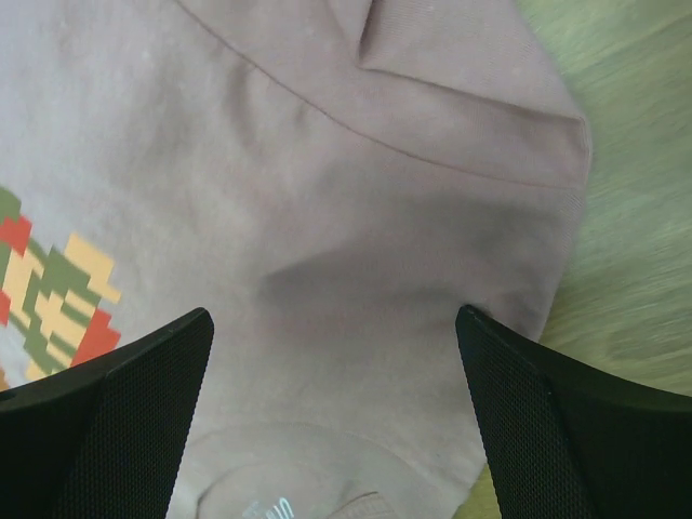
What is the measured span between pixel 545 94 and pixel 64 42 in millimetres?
173

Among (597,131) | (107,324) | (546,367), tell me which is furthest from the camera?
(107,324)

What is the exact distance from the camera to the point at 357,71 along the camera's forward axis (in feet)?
0.440

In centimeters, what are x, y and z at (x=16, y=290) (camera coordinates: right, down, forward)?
(-16.1, 1.4, 20.4)

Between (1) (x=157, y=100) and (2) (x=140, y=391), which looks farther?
(1) (x=157, y=100)

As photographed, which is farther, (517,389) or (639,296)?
(639,296)

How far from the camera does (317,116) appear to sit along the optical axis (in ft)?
0.464

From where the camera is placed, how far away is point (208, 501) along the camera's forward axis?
0.216m

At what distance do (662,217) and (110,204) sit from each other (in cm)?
19.8

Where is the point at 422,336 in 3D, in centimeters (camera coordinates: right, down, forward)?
(2.7, 2.8, 15.6)

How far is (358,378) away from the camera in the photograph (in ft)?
0.553

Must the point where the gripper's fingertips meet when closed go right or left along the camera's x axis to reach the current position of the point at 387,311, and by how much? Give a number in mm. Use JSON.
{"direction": "right", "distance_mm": 20}

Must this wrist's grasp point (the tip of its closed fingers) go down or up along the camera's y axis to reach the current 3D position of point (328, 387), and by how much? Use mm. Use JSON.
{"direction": "down", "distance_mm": 32}

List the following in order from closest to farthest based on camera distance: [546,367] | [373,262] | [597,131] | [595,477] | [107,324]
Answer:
[595,477] < [546,367] < [597,131] < [373,262] < [107,324]

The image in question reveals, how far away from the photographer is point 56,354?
210 mm

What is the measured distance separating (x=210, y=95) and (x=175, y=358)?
9.0 cm

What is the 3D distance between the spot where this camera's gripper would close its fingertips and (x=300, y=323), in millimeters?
22

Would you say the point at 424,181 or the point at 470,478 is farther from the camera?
the point at 470,478

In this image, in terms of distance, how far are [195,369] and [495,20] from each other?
0.138 metres

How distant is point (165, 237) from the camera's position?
0.171 m

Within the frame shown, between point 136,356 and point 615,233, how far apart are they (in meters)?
0.140

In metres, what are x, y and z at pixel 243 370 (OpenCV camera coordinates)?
(-0.045, 0.046, 0.180)

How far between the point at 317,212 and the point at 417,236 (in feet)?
0.117

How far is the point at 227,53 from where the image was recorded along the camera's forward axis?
0.468 ft

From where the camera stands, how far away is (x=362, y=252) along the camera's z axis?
14.8 centimetres

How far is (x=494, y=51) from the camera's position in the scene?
0.401 feet

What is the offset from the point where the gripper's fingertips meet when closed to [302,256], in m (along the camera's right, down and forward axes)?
(-0.011, -0.021, 0.005)
